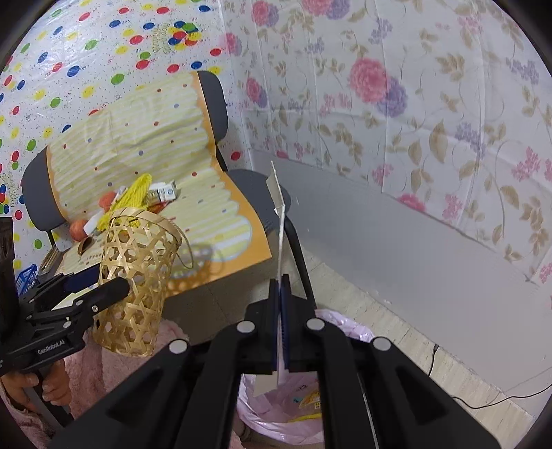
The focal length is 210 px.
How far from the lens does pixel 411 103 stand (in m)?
0.299

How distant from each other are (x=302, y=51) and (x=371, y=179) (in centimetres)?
40.9

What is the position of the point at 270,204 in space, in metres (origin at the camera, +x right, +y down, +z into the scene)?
(-0.008, -0.053, 0.388)

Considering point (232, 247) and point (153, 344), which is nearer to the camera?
point (153, 344)

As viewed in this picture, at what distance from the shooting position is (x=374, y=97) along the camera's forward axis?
36.1 cm

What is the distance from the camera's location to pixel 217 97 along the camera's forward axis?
0.530 metres

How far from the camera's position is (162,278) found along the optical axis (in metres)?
0.182

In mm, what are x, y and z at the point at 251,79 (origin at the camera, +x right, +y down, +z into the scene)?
(-92, -588, 655)

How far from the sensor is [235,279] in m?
0.871

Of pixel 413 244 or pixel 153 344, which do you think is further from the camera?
pixel 413 244

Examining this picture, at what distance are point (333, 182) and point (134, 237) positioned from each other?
567 millimetres

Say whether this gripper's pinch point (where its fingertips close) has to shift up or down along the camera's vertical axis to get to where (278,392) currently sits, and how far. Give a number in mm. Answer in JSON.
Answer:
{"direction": "down", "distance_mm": 340}

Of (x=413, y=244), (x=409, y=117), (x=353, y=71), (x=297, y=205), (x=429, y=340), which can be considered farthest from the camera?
(x=297, y=205)

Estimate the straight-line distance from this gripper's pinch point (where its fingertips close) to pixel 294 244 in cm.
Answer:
29.1

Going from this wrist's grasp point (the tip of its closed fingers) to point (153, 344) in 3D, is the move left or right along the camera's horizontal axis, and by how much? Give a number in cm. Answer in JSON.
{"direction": "left", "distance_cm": 11.5}

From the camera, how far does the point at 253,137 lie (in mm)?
863

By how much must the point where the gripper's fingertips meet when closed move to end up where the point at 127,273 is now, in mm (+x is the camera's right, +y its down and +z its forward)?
(-129, -2, 20)

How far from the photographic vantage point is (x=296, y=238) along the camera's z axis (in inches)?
16.18

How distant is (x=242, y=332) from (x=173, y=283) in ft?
0.906

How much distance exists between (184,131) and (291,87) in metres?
0.347

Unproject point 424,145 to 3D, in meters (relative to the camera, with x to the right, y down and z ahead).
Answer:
(0.302, -0.177, 0.325)

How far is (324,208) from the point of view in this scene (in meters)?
0.709

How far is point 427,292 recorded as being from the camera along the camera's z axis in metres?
0.468

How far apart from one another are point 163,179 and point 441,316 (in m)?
0.929

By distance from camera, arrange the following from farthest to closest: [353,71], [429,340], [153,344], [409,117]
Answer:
[429,340]
[353,71]
[409,117]
[153,344]

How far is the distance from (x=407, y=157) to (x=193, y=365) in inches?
19.33

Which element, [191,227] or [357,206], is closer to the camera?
[191,227]
